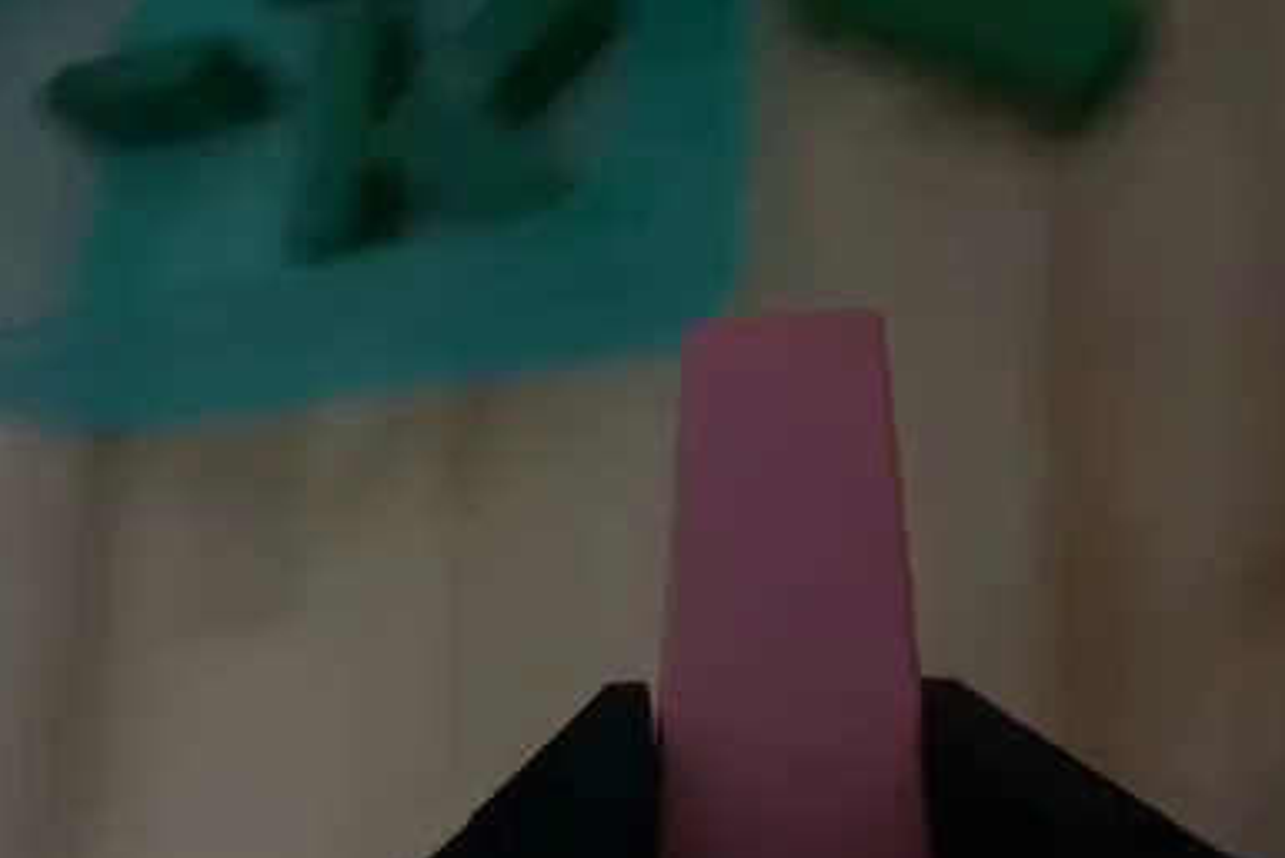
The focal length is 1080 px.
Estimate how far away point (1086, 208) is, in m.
0.21
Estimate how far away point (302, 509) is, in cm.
28.7
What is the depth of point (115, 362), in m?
0.26
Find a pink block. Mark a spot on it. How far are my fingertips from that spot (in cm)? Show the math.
Where the fingertips would meet: pixel (788, 743), depth: about 11.0 cm
Pink block: pixel (779, 612), depth: about 10.7 cm
Ahead = object depth - fingertip depth = 10.7 - 11.0 = -0.3 cm
Right of the fingertips: about -0.1 cm
Down from the fingertips: about -1.3 cm
Total distance = sqrt(ahead^2 + right^2 + down^2) = sqrt((-0.3)^2 + (-0.1)^2 + (-1.3)^2) = 1.3 cm
